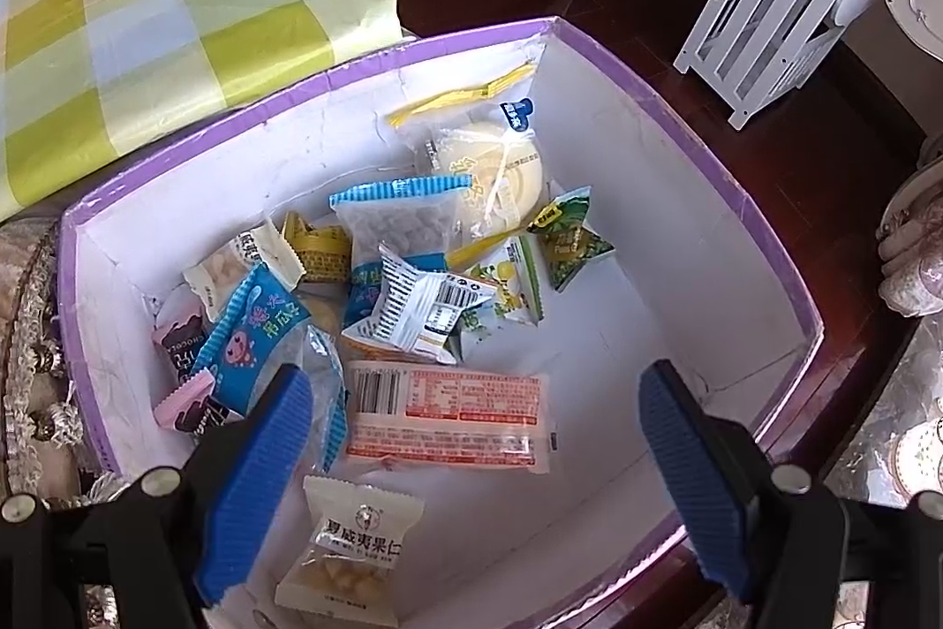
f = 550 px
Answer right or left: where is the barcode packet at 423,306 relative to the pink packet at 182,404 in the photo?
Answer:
right
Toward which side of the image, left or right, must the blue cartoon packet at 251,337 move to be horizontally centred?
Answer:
right
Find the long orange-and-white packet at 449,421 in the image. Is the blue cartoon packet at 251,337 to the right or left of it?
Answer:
left
